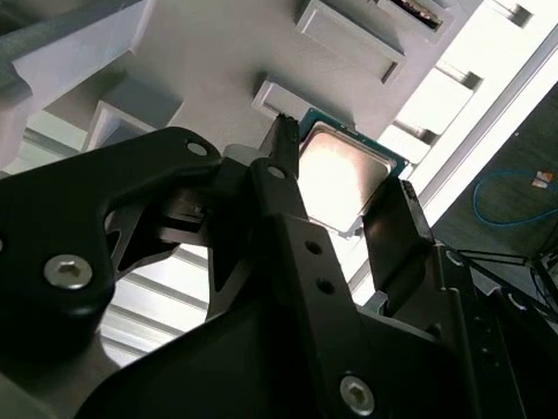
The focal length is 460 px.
Query: Depth ordering question: pixel [387, 50] in front of pixel [138, 192] relative to the camera?
Result: no
Query: Depth ordering question: pixel [270, 15] in front of pixel [528, 154] relative to the camera?
Result: yes
Query: Depth ordering question: pixel [235, 317] in front of pixel [491, 226] relative to the camera?
Result: yes
Query: Estimate, in the real 3D scene, the distance from pixel [38, 296] to pixel [235, 317]. A rough figure will do.
Result: roughly 3 centimeters
